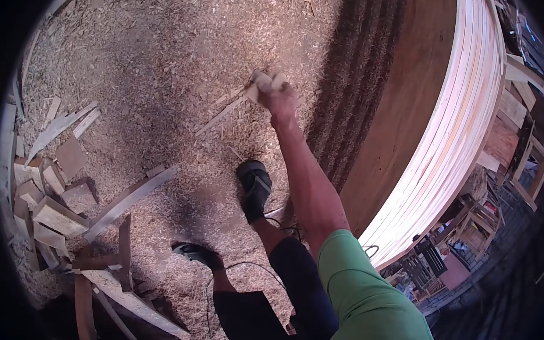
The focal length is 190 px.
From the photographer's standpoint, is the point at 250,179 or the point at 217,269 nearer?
the point at 250,179

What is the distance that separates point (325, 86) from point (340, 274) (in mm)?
570

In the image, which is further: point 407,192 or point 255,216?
point 255,216

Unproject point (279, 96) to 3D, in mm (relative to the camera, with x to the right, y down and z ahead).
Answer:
(15, -170, 407)

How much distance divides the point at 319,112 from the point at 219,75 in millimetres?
371

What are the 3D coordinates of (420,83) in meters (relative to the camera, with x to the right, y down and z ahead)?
(0.308, -0.186, 0.268)

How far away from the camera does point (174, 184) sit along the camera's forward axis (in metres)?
0.572

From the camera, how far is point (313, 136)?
0.688m

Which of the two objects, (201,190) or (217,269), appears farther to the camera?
(217,269)

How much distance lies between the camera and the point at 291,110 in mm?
398

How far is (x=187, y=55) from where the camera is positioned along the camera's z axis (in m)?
0.350

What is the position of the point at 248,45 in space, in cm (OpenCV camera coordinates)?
(-7.0, -33.6, 42.0)

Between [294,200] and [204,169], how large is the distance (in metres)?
0.364

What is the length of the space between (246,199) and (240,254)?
1.568 feet

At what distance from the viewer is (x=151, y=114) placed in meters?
0.387

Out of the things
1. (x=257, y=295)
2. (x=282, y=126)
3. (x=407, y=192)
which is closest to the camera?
(x=282, y=126)

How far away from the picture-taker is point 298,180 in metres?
0.372

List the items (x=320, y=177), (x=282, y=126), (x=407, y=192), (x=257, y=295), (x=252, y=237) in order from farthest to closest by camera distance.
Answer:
(x=252, y=237) → (x=257, y=295) → (x=407, y=192) → (x=282, y=126) → (x=320, y=177)

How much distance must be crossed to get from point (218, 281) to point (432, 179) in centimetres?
102.0

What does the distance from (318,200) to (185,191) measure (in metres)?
0.486

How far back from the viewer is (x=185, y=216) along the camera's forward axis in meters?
0.686

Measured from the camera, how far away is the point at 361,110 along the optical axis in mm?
690

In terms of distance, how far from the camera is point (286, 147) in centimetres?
39.5
